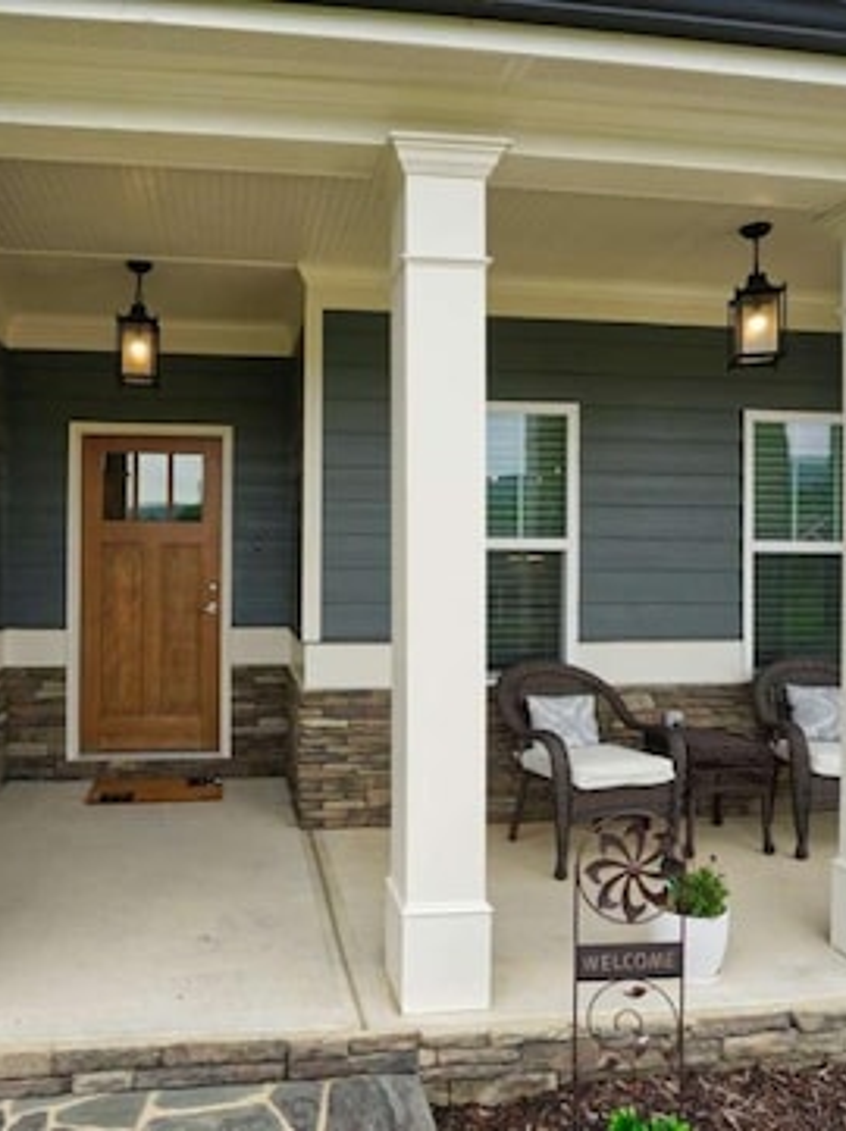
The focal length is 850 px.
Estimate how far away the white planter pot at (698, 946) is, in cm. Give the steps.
Opposite edges: (649, 934), (730, 934)
Real span ≈ 24.4 cm
Apparent span = 730 − 649 = 81 px
Depth = focal length × real span ÷ apparent span = 850 × 24.4 ÷ 81 = 256.0 cm
